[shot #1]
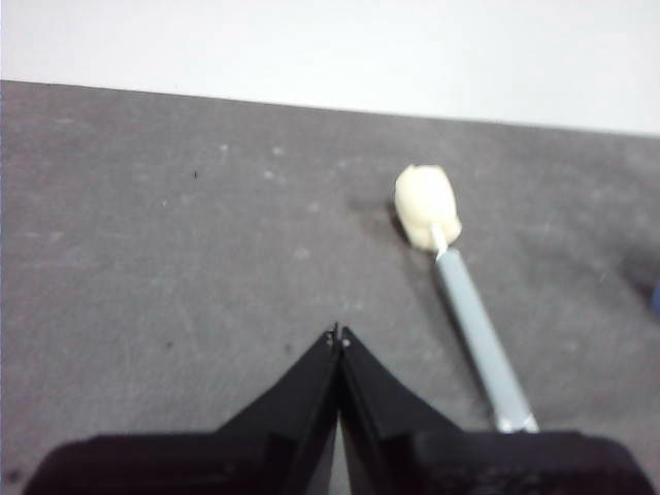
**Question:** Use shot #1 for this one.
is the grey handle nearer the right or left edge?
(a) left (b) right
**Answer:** b

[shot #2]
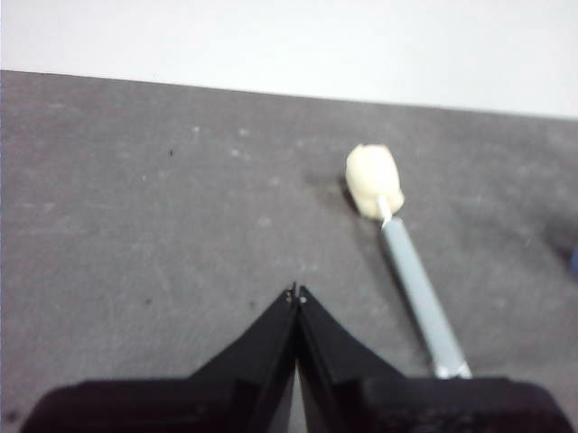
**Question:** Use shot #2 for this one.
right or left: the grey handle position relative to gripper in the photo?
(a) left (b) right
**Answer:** b

